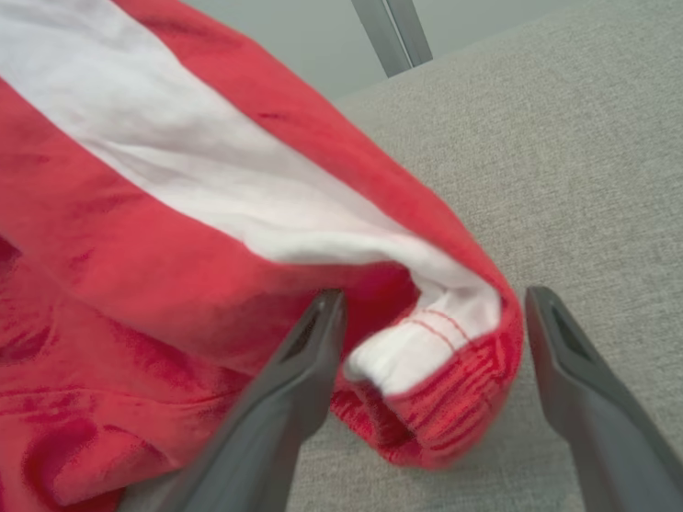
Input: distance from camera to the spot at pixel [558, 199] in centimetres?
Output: About 16.7 cm.
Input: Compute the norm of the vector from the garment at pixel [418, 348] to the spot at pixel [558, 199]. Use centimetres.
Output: About 11.2 cm.
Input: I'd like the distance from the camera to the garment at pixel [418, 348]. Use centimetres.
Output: About 8.9 cm.
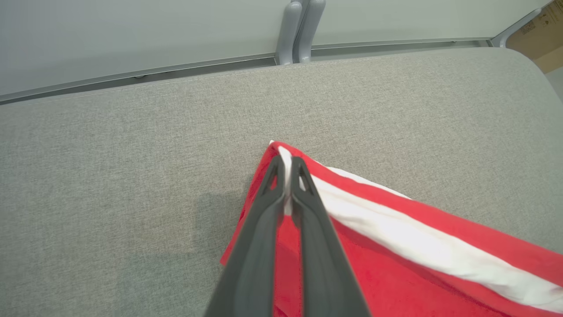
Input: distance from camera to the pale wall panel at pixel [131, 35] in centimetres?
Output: About 39.6 cm.
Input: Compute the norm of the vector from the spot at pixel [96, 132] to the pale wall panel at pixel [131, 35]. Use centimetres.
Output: About 30.3 cm.
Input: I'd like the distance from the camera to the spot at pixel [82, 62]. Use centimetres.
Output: About 39.9 cm.
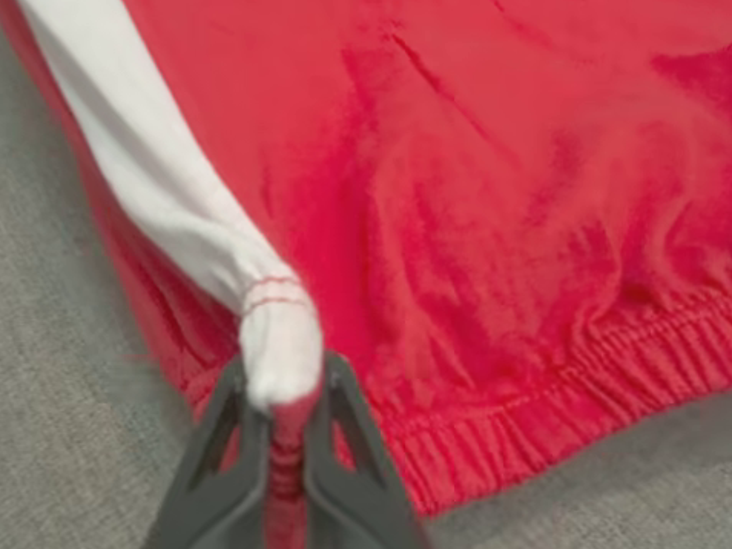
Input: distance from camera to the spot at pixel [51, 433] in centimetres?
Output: About 16.0 cm.
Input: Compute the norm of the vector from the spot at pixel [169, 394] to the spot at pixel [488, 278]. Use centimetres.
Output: About 7.4 cm.
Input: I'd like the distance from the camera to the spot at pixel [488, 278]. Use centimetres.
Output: About 16.0 cm.
